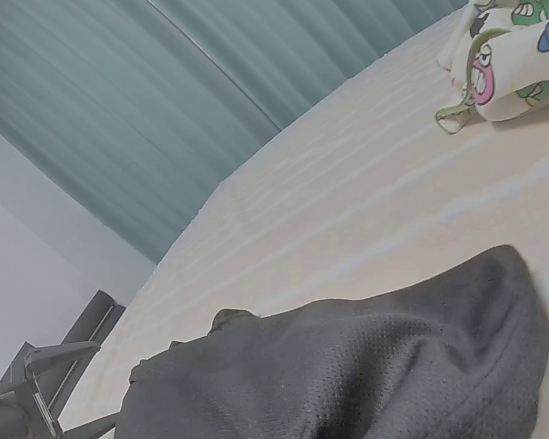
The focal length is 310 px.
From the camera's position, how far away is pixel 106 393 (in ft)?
1.469

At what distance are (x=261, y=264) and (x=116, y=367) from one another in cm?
39.6

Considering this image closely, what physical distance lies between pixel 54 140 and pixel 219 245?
7.362 ft

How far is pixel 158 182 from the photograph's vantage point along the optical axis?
212.8 cm

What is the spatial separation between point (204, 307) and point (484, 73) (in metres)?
0.366

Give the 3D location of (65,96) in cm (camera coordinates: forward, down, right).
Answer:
(187.0, -86.9, -133.7)

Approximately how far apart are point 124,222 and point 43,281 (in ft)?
2.572

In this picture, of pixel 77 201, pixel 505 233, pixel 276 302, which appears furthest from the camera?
pixel 77 201

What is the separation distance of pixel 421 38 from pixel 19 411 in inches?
45.56

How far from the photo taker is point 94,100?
1.851 m

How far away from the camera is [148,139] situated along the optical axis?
1.944 m

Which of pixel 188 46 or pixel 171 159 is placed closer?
pixel 188 46

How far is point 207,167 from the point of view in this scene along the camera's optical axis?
1.964 metres

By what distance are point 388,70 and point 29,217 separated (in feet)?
8.136

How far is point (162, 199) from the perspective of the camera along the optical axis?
2.208m

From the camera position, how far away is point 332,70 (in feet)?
4.788

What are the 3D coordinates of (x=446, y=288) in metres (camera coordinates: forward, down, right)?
(0.115, 0.025, 0.070)

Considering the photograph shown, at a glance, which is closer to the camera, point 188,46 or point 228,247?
point 228,247

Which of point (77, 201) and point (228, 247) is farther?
point (77, 201)

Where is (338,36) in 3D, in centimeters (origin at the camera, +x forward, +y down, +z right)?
(136.4, -83.2, 26.8)

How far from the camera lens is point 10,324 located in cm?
178.3

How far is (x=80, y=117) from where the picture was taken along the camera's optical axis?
1944 millimetres

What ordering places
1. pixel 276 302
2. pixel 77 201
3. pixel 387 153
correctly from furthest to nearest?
pixel 77 201, pixel 387 153, pixel 276 302
